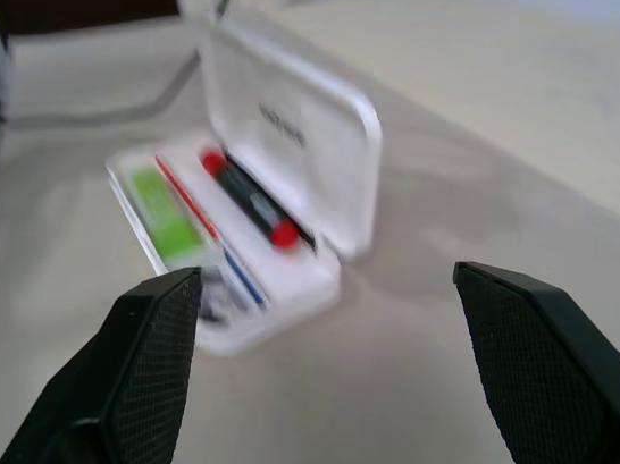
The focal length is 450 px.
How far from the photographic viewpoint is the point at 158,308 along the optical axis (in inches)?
2.92

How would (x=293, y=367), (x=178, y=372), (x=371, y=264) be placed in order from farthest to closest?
(x=371, y=264), (x=293, y=367), (x=178, y=372)

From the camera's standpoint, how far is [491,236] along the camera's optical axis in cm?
28.3

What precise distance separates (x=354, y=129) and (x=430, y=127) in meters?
0.215

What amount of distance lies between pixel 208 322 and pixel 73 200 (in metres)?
0.169

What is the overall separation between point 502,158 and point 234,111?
0.691ft

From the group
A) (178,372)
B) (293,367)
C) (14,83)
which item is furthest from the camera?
(14,83)

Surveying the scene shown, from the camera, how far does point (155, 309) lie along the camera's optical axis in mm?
74

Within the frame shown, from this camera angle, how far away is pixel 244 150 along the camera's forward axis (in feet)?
1.071

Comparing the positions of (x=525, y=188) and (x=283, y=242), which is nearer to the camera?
(x=283, y=242)

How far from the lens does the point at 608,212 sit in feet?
0.968

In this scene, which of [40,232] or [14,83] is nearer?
[40,232]

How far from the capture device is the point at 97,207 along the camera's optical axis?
1.045 feet

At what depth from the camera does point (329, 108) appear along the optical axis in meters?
0.223

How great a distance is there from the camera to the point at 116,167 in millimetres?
330

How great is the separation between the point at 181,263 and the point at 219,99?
0.150 metres

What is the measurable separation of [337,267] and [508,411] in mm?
170

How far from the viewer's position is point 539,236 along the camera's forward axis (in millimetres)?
281

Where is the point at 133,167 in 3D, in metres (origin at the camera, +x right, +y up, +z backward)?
(-0.134, 0.049, -0.336)

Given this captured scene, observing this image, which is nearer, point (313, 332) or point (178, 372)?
point (178, 372)

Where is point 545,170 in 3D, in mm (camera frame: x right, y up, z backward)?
(176, 46, -340)

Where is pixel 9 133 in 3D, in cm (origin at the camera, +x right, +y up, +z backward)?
(-28.3, 9.3, -41.1)

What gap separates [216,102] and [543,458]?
32.9 centimetres
